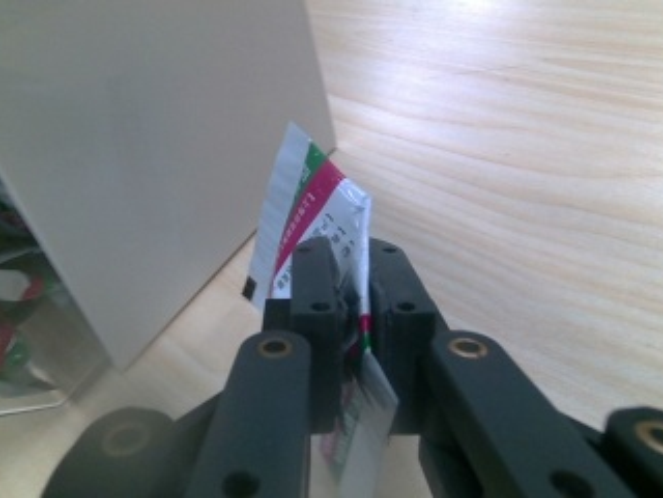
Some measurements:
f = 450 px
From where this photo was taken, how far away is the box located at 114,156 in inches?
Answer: 4.6 inches.
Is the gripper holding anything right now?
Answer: Yes, a white packet with magenta and green stripes
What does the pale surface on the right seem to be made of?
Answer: Light wood or wood-look laminate
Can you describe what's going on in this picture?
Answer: A dark gripper is pinching a crumpled white wrapper with magenta and green stripes above a pale wood-grain surface. A large plain grey-white panel stands at the upper left. Beside it, at the left edge, is a clear container with some red, green and white items in it.
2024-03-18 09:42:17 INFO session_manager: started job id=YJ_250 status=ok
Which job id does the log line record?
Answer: YJ_250
